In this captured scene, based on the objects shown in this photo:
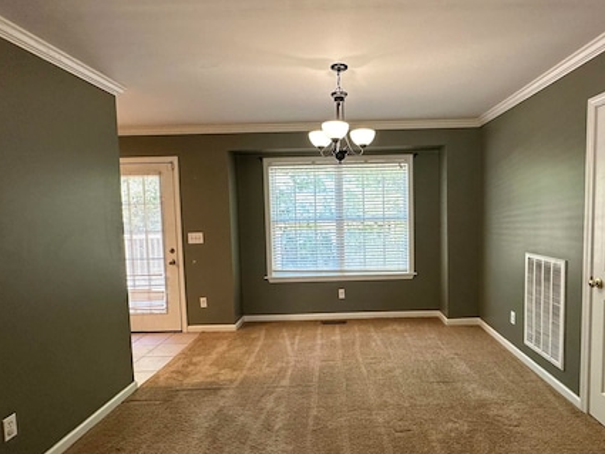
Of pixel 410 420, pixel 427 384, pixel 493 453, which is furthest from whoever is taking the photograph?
pixel 427 384

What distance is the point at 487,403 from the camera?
9.17 ft

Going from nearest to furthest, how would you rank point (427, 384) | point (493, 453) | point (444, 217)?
point (493, 453) → point (427, 384) → point (444, 217)

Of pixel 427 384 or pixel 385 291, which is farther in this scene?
pixel 385 291

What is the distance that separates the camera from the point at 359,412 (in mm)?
2814

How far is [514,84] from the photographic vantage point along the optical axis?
325cm

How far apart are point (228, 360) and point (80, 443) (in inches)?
58.8

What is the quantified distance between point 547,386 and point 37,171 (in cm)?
388

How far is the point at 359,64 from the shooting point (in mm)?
2799

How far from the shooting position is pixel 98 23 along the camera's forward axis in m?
2.29

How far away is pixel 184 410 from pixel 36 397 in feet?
3.14

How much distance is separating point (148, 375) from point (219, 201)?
2083 mm

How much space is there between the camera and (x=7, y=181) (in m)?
2.34

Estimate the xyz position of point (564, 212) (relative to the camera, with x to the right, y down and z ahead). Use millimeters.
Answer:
(1988, -105, 2841)

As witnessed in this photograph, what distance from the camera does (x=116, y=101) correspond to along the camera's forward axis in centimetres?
364

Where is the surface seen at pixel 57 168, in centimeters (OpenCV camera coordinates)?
(-151, -36, 273)

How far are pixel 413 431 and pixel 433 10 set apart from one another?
247cm

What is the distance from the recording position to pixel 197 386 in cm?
348

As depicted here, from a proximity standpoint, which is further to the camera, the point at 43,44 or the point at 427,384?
the point at 427,384

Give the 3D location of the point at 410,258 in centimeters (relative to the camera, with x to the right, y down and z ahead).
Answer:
(147, 43, 524)

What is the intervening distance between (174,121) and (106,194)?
178cm

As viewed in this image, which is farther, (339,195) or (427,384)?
(339,195)
